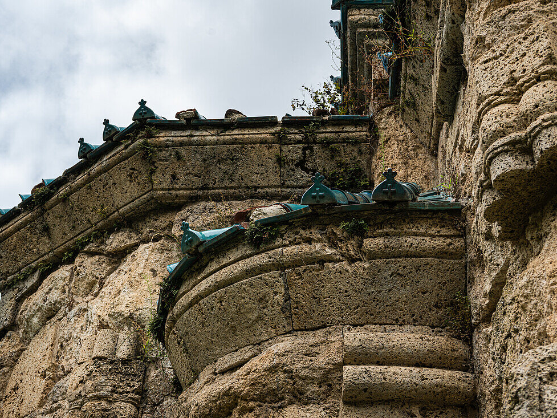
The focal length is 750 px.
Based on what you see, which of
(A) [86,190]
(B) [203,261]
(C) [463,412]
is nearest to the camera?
(C) [463,412]

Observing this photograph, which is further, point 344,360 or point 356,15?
point 356,15

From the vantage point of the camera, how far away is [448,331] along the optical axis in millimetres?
3910

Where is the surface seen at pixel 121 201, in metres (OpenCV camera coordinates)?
(-1.26, -0.06, 6.00)

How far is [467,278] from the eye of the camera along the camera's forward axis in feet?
13.2

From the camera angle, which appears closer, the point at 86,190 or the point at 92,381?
the point at 92,381

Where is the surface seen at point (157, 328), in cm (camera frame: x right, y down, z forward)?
(-81, 80, 501)

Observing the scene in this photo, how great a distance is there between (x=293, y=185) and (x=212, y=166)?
652mm

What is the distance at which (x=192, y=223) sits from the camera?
5.64m

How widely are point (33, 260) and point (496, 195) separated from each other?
4525 mm

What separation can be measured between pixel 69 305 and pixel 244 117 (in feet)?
6.64

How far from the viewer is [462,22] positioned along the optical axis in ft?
13.9

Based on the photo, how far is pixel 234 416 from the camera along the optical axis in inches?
157

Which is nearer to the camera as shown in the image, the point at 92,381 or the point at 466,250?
the point at 466,250

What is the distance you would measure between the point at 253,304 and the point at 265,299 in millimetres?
82

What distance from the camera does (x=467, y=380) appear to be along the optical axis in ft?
12.2

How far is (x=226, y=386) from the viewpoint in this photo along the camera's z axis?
407 centimetres

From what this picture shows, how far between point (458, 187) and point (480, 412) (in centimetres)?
135

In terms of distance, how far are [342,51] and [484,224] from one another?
3531 mm

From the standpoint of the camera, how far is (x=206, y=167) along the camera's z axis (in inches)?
230

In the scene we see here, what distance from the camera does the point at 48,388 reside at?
216 inches

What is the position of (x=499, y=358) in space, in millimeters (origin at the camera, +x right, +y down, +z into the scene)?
(999, 676, 3407)

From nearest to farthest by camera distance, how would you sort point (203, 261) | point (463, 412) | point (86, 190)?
1. point (463, 412)
2. point (203, 261)
3. point (86, 190)
